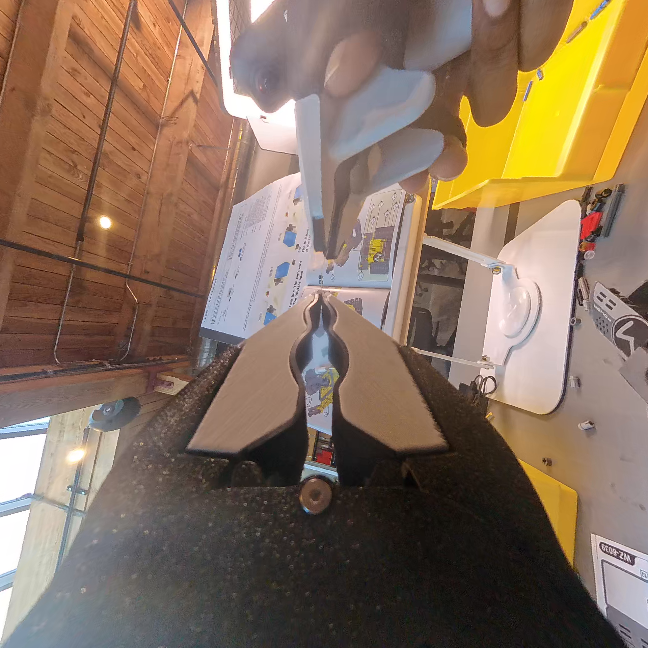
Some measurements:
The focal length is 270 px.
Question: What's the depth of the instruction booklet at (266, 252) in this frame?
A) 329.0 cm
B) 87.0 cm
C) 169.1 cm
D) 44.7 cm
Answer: D) 44.7 cm

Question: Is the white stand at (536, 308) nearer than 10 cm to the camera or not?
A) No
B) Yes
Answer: A) No

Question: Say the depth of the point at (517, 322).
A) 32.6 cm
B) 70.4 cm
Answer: A) 32.6 cm

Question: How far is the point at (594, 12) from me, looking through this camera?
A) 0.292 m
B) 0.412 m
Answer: A) 0.292 m

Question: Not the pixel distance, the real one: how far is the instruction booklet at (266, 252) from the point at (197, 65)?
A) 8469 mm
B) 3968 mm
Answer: B) 3968 mm

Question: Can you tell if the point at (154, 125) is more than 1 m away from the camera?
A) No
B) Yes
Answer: B) Yes

